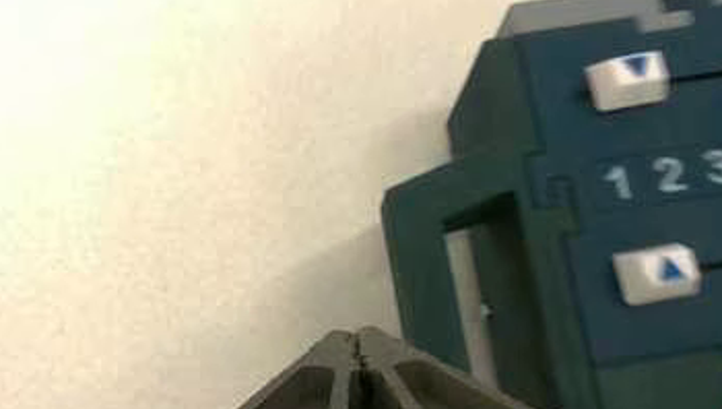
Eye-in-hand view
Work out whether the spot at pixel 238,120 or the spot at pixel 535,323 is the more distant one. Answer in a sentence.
The more distant is the spot at pixel 238,120.
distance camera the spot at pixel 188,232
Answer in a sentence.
The depth is 332 mm.
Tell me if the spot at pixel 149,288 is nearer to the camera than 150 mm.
No.
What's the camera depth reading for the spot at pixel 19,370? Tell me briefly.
315 mm, roughly.
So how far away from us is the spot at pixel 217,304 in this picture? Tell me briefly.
Roughly 326 mm.
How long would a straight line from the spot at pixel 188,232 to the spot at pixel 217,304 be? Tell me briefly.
Roughly 30 mm.
